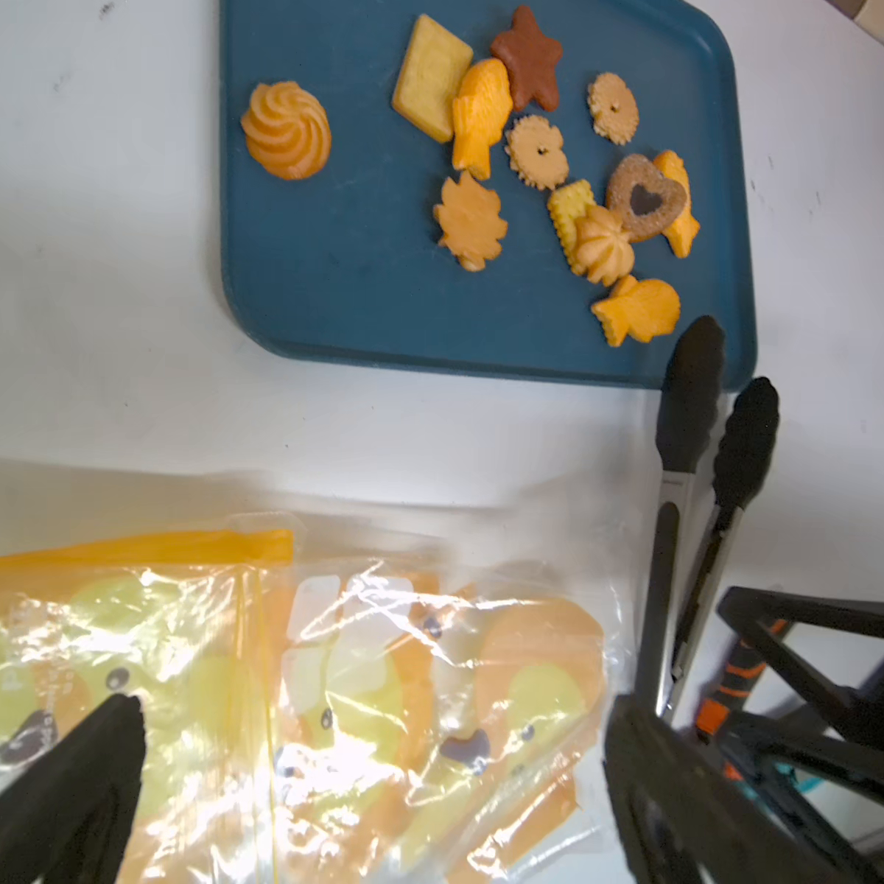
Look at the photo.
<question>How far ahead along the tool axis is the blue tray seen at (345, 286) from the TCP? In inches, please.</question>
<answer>7.2 in or so.</answer>
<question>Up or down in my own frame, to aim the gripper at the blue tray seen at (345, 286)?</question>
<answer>Move up.</answer>
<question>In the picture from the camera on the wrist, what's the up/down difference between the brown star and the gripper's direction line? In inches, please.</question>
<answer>The brown star is 5.8 in up.</answer>
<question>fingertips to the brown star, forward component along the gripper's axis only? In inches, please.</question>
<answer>Around 10.9 in forward.</answer>
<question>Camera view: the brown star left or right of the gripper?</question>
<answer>Going by the photo, right.</answer>
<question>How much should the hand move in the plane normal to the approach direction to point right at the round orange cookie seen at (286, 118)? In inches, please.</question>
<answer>Move 1.6 in left and 4.3 in up.</answer>
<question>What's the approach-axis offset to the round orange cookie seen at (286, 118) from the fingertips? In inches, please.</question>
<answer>Looks like 7.6 in.</answer>
